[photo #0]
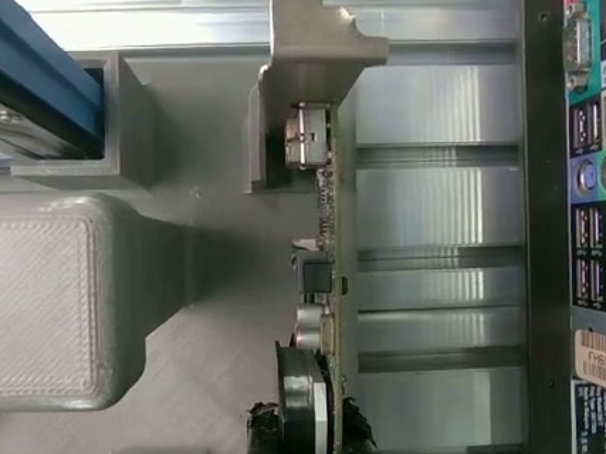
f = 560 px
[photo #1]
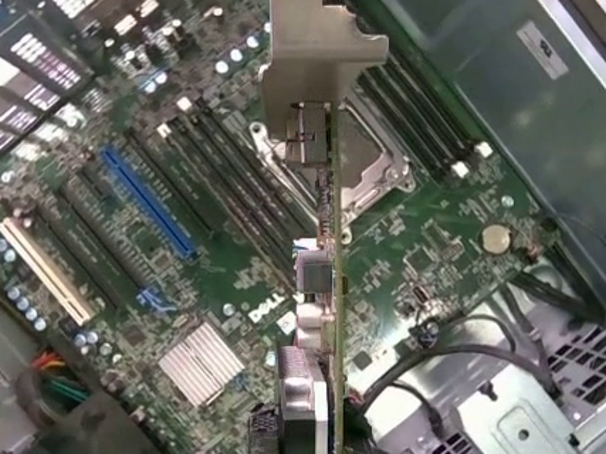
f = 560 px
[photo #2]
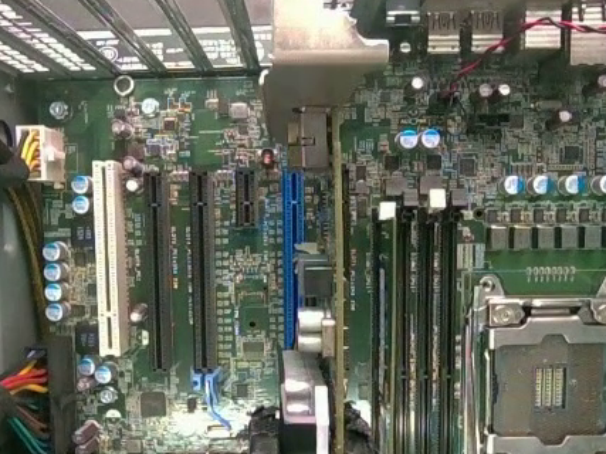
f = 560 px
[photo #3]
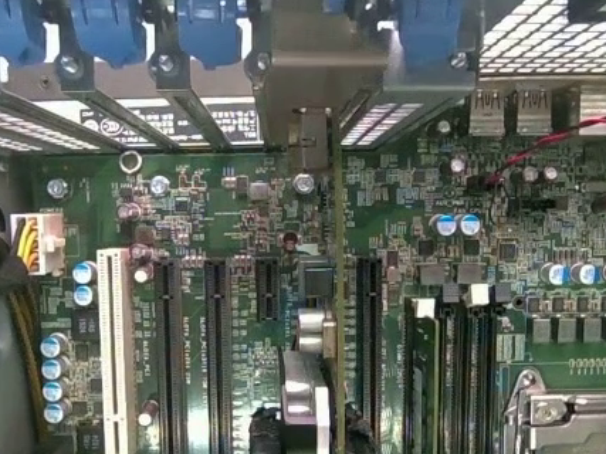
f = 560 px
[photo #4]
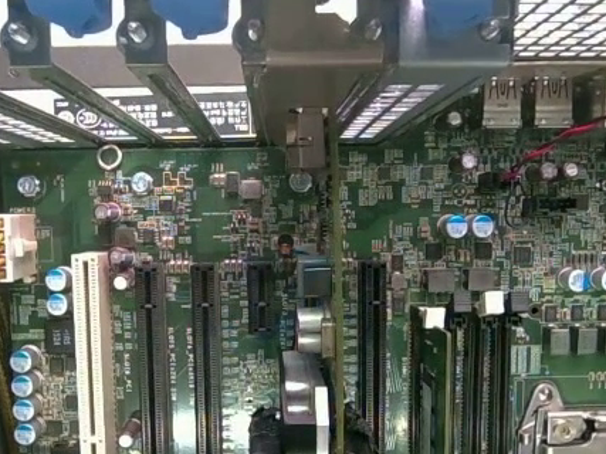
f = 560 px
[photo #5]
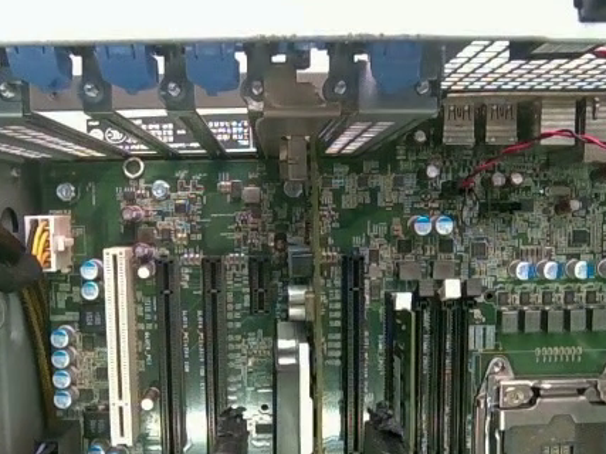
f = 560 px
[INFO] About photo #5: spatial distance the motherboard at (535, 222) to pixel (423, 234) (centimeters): 5.4
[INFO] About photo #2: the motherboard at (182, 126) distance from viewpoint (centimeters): 25.2
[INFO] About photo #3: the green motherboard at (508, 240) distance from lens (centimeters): 23.2
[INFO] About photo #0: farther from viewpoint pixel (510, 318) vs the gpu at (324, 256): pixel (510, 318)
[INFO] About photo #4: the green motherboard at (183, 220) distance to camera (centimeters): 20.5
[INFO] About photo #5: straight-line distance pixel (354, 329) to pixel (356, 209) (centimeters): 5.4
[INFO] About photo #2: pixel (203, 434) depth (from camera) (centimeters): 25.4
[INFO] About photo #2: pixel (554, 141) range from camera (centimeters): 25.4
